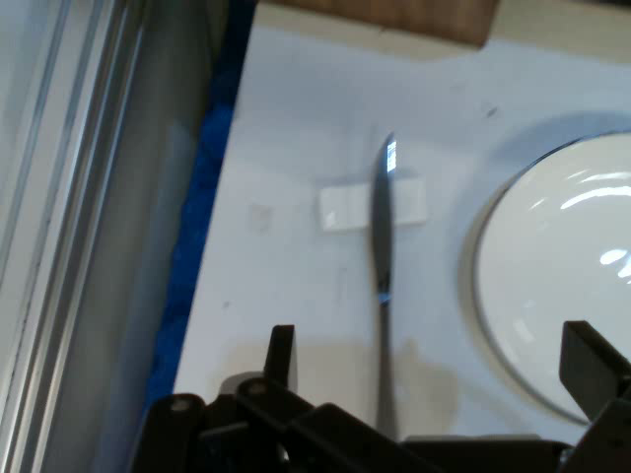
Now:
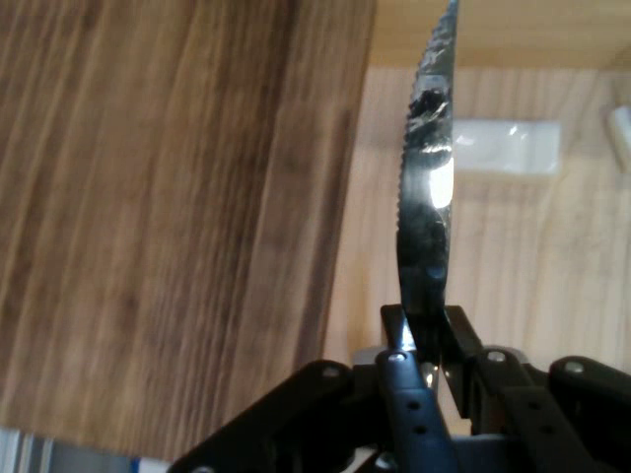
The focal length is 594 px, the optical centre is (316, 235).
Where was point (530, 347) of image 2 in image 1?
out of view
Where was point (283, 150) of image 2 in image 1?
out of view
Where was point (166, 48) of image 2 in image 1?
out of view
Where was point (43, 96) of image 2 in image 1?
out of view
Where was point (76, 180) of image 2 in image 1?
out of view
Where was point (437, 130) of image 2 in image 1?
moved
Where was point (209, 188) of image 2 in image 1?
out of view
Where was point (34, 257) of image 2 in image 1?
out of view
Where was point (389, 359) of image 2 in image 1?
on the gripper
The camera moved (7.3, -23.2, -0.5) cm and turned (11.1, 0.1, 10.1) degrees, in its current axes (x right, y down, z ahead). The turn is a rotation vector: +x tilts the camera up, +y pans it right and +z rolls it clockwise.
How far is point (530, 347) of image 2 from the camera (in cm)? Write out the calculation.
Same point in image 1: out of view, so can't triangulate
Depth ≈ 41.5 cm
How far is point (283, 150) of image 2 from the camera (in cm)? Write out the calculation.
Same point in image 1: out of view, so can't triangulate
Depth ≈ 37.1 cm
